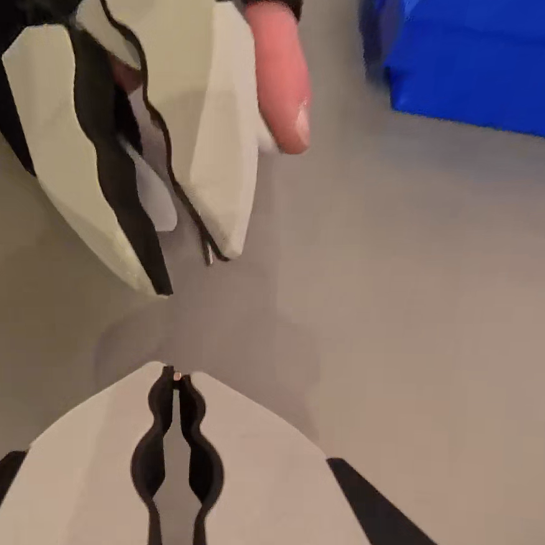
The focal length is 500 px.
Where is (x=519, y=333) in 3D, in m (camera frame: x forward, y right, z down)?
(0.265, 0.113, 0.034)

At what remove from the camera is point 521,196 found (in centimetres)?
33.9

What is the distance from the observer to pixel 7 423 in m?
0.167

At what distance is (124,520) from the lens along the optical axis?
0.232 ft

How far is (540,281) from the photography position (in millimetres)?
294

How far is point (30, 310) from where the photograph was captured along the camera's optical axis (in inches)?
8.03

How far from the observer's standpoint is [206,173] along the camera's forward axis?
0.433 ft

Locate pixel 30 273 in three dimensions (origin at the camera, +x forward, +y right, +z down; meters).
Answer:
(0.217, -0.110, 0.000)

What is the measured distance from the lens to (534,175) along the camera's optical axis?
1.168 ft

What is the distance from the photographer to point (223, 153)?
0.133m

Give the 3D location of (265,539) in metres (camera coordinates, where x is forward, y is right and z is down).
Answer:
(0.071, -0.001, 0.041)

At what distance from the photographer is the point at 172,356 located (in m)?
0.207
